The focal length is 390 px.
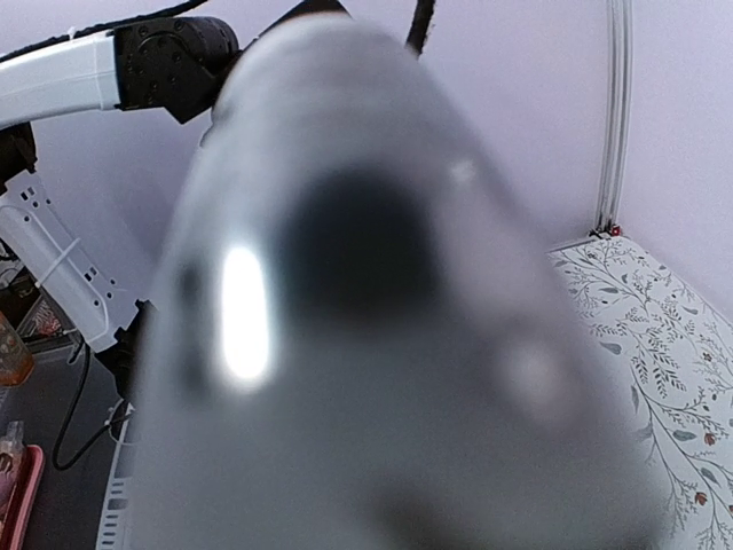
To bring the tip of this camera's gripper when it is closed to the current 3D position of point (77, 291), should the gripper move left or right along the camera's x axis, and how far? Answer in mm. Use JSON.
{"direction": "left", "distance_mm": 280}

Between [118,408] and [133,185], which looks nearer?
[118,408]

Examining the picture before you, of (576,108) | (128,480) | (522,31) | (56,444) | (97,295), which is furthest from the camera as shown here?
(576,108)

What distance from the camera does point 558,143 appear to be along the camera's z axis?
576 millimetres

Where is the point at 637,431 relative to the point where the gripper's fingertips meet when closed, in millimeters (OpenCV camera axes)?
(281, 114, 225)

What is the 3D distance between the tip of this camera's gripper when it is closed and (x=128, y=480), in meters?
0.429

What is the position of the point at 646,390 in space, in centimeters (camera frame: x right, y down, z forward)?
(32.0, 13.5, 35.5)

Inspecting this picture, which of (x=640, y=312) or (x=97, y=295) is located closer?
(x=97, y=295)

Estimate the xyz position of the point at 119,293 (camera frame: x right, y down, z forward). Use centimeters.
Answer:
(-25.7, 2.2, 34.9)

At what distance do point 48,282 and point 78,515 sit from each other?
280 millimetres

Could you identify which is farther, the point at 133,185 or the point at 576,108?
the point at 576,108

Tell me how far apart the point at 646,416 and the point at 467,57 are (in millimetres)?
508

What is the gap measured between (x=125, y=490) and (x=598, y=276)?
0.708m

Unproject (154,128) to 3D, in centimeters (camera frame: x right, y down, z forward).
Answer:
(-29.7, -19.9, 46.2)

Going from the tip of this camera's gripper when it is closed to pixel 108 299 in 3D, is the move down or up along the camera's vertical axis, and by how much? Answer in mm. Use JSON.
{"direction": "up", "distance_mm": 25}

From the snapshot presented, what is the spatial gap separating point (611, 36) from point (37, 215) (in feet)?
2.666

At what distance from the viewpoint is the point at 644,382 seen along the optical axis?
36.4cm

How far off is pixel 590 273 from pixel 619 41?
39.1 centimetres

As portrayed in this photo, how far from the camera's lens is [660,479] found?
26.8 cm

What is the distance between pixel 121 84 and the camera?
193 mm

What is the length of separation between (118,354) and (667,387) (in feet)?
1.991

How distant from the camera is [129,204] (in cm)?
51.2

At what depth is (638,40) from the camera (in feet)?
1.469

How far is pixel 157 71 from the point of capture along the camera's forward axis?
0.619 ft

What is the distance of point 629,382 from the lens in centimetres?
37.0

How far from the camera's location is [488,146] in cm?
55.8

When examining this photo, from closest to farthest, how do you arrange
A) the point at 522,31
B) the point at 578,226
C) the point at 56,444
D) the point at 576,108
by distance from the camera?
the point at 56,444 → the point at 522,31 → the point at 576,108 → the point at 578,226
